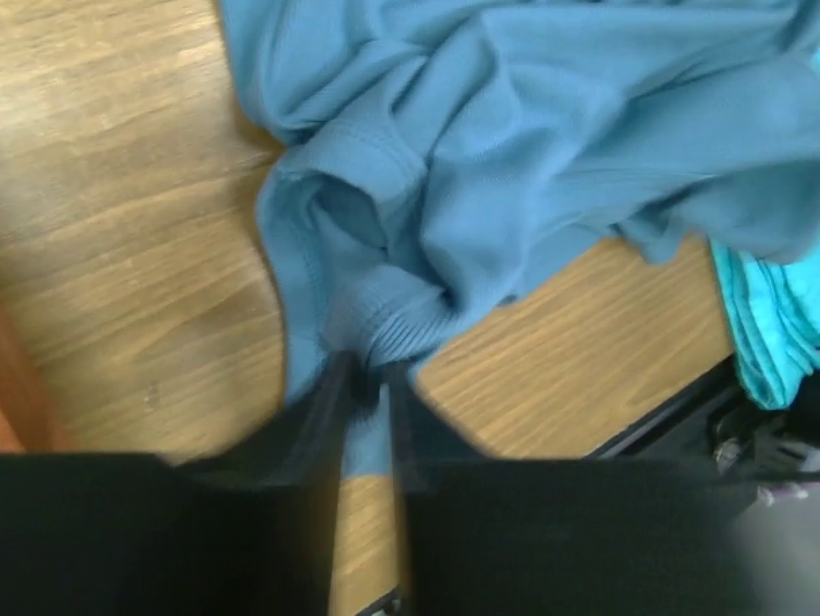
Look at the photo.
### Determine the axial distance between the fingertips and the cloth at (481, 120).
a: 1.9 inches
b: 3.7 inches
b

### quick check: the cloth at (481, 120) left or right of the tool tip
a: left
b: right
b

